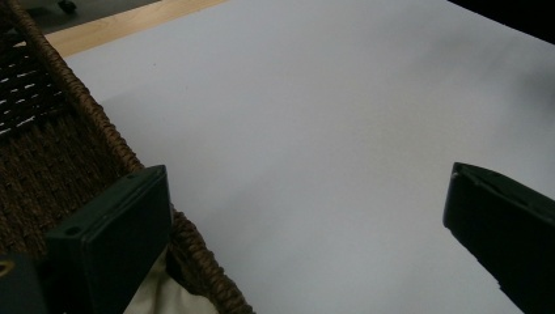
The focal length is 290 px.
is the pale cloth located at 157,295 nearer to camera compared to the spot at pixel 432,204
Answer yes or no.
Yes.
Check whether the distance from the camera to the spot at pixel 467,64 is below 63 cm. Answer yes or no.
Yes.
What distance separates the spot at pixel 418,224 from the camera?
24.6 cm, roughly.
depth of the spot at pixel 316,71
Maybe 36.0 cm.
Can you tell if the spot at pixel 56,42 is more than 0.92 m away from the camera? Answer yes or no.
No.
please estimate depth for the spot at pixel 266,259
I'd say 21.6 cm.
